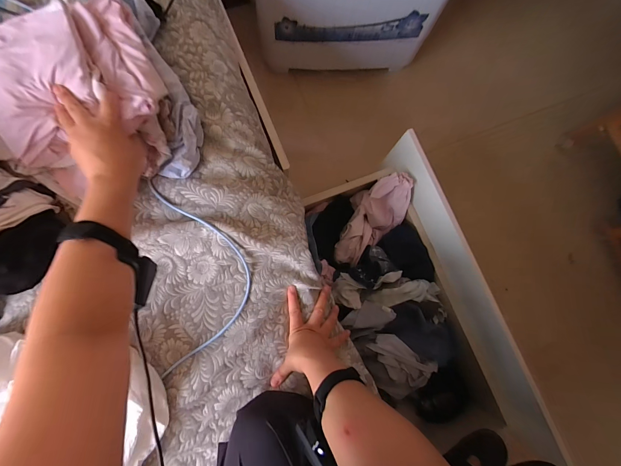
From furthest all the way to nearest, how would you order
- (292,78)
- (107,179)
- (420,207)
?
(292,78), (420,207), (107,179)

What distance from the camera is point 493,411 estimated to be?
69.0 centimetres

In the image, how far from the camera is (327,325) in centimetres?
52.0

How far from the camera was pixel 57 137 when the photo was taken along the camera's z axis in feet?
1.40

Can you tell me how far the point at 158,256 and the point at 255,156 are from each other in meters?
0.25

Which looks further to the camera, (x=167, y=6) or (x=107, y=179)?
(x=167, y=6)

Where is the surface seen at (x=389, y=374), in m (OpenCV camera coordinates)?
(0.198, 0.356, 0.702)

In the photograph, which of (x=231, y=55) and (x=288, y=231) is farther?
(x=231, y=55)

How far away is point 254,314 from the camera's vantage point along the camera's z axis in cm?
49.4

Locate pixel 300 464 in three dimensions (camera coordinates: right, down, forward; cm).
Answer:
(-1.2, 29.6, 35.6)

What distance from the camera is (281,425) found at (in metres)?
0.37

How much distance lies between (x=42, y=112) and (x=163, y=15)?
298 millimetres

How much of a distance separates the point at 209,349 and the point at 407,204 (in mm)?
575

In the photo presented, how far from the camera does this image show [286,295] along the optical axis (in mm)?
518

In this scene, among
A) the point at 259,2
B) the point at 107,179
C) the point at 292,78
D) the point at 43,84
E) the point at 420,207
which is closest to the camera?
the point at 107,179

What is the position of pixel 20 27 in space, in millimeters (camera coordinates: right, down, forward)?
(-423, -300, 431)

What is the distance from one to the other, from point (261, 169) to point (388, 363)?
550 mm

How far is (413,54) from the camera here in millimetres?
1095

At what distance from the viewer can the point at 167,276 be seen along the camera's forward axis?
494mm

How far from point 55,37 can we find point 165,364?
1.667ft

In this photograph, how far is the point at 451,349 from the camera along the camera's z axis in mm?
760

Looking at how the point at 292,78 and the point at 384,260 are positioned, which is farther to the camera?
the point at 292,78

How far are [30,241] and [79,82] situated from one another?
0.23m
